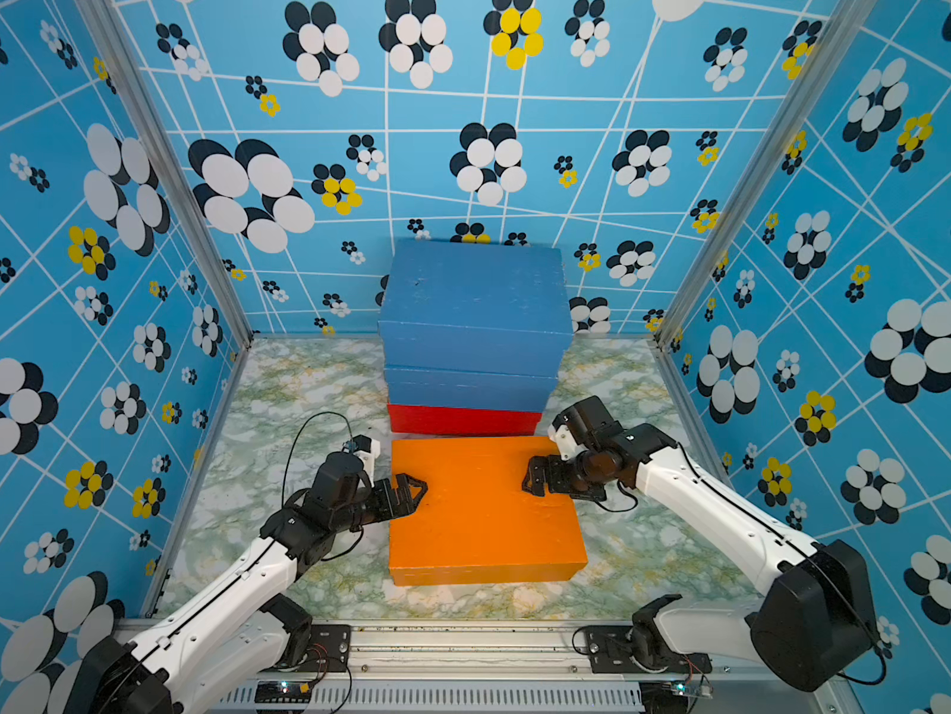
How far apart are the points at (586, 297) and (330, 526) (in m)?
0.90
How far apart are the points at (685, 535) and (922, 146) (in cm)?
71.6
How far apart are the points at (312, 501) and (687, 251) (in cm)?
102.3
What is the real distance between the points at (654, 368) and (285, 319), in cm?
101.7
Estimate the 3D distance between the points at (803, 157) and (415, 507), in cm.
94.5
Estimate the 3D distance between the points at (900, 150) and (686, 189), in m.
0.34
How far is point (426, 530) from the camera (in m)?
0.78
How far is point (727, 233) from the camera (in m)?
0.98
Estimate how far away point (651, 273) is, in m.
1.11
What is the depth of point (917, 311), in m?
0.62
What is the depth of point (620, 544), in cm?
86.8
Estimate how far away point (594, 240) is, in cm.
103.9
